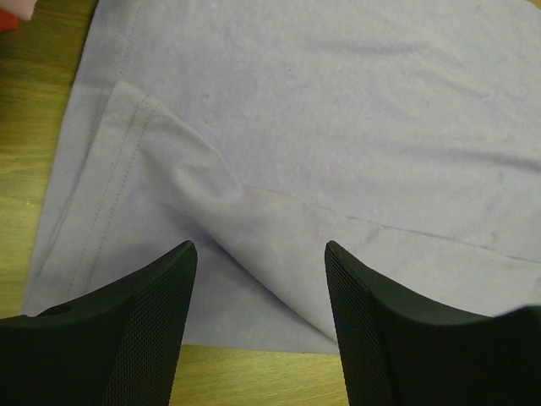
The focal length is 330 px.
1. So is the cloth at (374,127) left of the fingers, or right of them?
right
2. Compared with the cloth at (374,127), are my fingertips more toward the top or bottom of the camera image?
bottom
